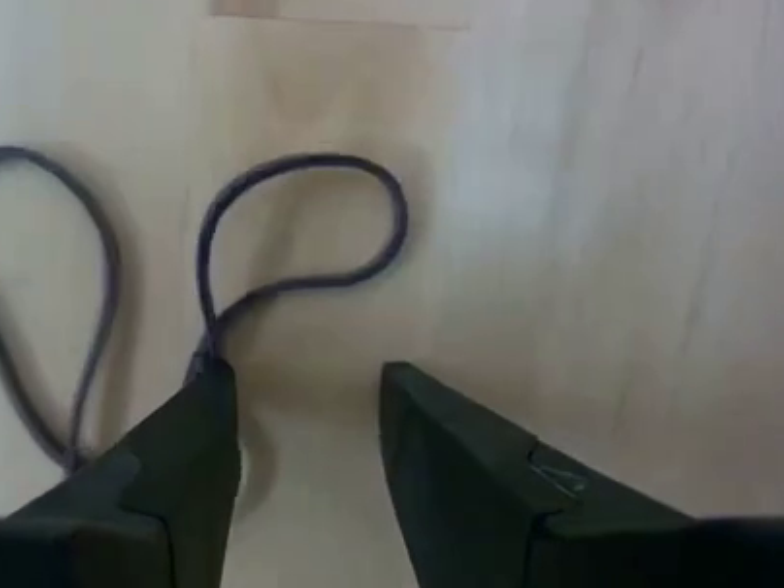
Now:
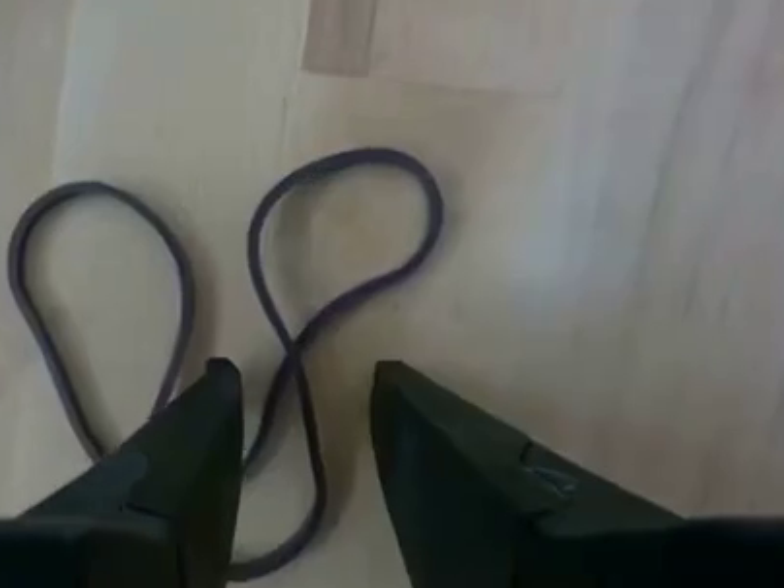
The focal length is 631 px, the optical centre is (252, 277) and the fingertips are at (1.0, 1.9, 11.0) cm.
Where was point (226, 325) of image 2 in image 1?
[152, 291]
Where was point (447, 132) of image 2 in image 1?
[358, 80]
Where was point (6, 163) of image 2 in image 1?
out of view
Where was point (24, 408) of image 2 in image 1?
out of view
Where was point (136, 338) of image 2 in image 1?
[64, 303]
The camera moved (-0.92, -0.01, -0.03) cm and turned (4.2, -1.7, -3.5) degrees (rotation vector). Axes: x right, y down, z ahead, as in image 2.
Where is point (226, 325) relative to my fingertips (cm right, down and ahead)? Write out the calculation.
Match in image 1: (152, 291)
Lens distortion: small
Corrected for the turn = (152, 291) rotated by (-4.2, 1.7, 3.5) degrees = (169, 332)
Parallax in x = 169 − 226 = -57 px
Pixels from centre = 169 − 252 = -83 px
Depth = (focal length × move right − pixels from centre × move ahead) ÷ parallax = (631 × (-0.92) − (-83) × (-0.03)) ÷ (-57) = (-580.52 − 2.49) ÷ (-57) = -583.01 ÷ (-57) = 10.2 cm
Right of the camera = (x − centre x) × depth ÷ focal length = (226 − 252) × 10.2 ÷ 631 = -0.4 cm
Down from the camera = (y − centre y) × depth ÷ focal length = (325 − 277) × 10.2 ÷ 631 = 0.8 cm
From the fingertips = (right, down, depth) − fingertips = (-0.4, 0.8, 10.2) − (1.0, 1.9, 11.0) = (-1.4, -1.1, -0.8) cm
If I closed now, would that point be between the fingertips? maybe
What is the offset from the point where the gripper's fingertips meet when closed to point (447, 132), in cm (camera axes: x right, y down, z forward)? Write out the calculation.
Match in image 1: (358, 80)
Lens distortion: small
Corrected for the turn = (358, 80) rotated by (-4.2, 1.7, 3.5) degrees = (385, 136)
Parallax in x = 385 − 447 = -62 px
Pixels from centre = 385 − 252 = 133 px
Depth = (focal length × move right − pixels from centre × move ahead) ÷ parallax = (631 × (-0.92) − 133 × (-0.03)) ÷ (-62) = (-580.52 − (-3.99)) ÷ (-62) = -576.53 ÷ (-62) = 9.3 cm
Right of the camera = (x − centre x) × depth ÷ focal length = (447 − 252) × 9.3 ÷ 631 = 2.9 cm
Down from the camera = (y − centre y) × depth ÷ focal length = (132 − 277) × 9.3 ÷ 631 = -2.1 cm
From the fingertips = (right, down, depth) − fingertips = (2.9, -2.1, 9.3) − (1.0, 1.9, 11.0) = (1.9, -4.0, -1.7) cm
If I closed now, would that point be between the fingertips? no
